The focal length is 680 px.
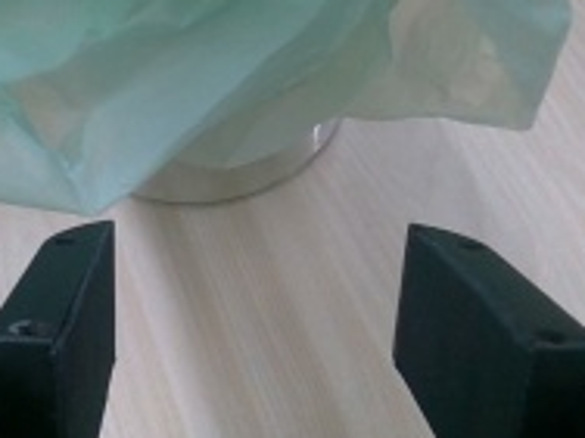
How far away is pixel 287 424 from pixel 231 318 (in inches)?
1.83

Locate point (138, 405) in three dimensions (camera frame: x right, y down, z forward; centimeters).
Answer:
(-6.0, 7.2, 25.6)

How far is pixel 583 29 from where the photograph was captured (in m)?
0.341

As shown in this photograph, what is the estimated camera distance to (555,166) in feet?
1.015

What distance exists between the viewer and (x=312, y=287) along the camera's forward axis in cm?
28.0

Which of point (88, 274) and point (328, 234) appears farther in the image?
point (328, 234)

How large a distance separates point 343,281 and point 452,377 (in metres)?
0.191

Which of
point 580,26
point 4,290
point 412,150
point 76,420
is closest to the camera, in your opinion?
point 76,420

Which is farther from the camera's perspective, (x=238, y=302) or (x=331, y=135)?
(x=331, y=135)

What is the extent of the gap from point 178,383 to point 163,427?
0.018 meters

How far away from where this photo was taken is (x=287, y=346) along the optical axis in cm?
26.9

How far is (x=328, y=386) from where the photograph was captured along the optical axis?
264 millimetres

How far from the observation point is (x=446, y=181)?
0.304m

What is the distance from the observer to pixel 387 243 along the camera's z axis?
0.954 feet

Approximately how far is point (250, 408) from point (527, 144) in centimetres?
16.7

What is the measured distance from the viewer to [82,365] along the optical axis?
0.079 m

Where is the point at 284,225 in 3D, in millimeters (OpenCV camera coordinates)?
(-4, 3, 292)

